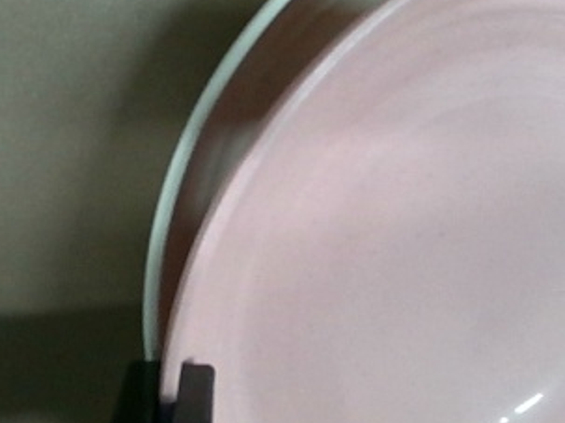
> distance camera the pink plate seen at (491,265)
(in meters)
0.200 metres
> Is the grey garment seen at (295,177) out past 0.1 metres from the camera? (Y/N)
grey garment not found
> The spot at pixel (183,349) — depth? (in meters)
0.154 metres
